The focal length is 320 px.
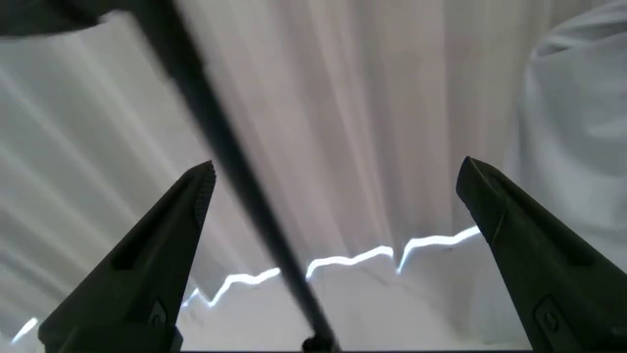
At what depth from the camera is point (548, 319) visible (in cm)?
10.1

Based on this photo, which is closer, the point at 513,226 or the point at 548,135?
the point at 513,226

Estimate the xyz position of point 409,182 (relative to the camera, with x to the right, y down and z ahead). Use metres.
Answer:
(0.345, 0.017, 1.095)

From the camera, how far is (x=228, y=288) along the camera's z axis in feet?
4.635

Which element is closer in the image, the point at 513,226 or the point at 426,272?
the point at 513,226

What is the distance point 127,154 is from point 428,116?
905 millimetres

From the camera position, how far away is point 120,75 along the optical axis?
80.6 cm

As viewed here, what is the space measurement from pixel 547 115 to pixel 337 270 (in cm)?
110.1

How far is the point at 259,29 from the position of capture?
0.772 metres

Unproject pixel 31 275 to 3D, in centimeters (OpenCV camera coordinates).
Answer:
(-109.7, 38.5, 125.7)

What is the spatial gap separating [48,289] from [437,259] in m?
1.582

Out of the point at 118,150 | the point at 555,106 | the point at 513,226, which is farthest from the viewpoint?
the point at 118,150

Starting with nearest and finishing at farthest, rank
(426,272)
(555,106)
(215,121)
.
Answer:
(215,121), (555,106), (426,272)

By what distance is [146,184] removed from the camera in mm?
1037

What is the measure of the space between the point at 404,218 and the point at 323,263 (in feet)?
1.331

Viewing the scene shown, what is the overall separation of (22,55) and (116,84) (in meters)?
0.211

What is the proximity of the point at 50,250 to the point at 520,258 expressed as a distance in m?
1.533

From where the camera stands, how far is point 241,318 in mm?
1286

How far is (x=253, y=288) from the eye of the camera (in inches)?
54.14

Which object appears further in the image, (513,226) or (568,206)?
(568,206)

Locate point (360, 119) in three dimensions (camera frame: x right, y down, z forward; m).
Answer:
(0.145, -0.168, 0.914)

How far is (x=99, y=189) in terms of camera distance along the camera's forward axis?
103.5 centimetres

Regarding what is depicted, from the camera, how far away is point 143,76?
81.0cm
